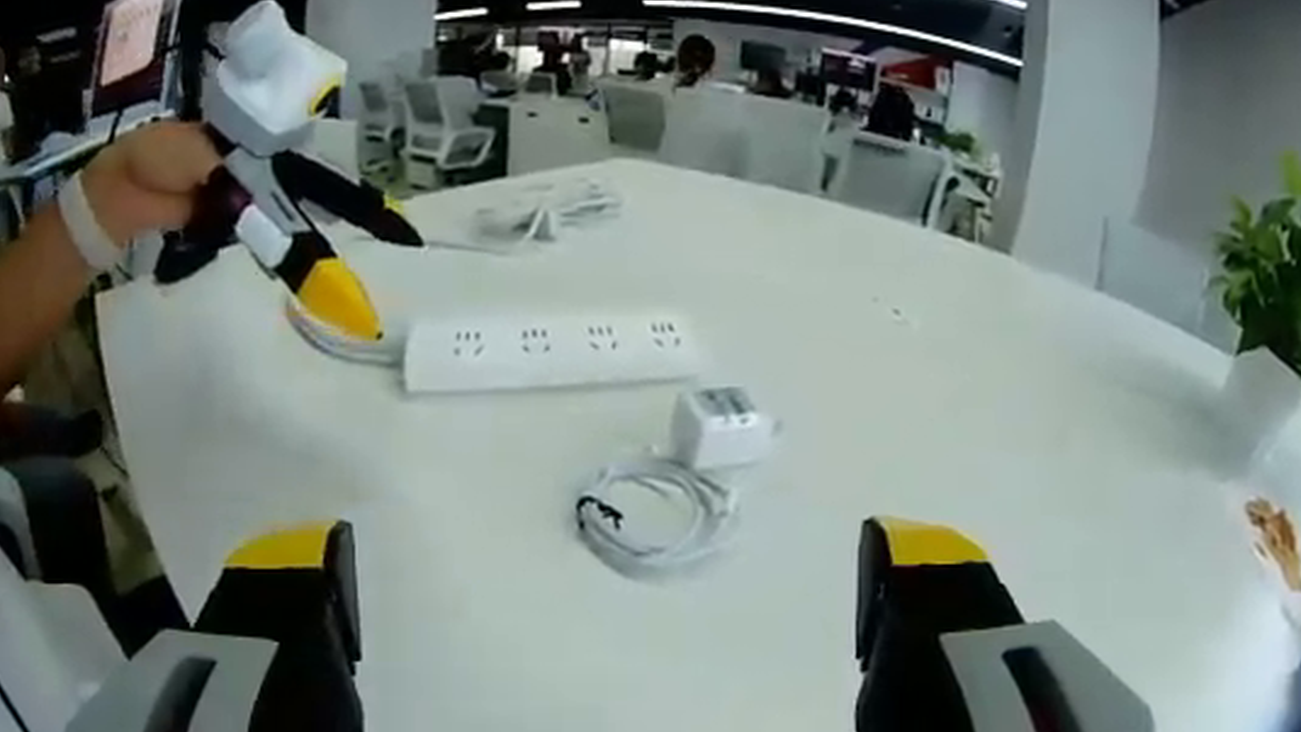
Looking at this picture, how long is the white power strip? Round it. ~20 centimetres
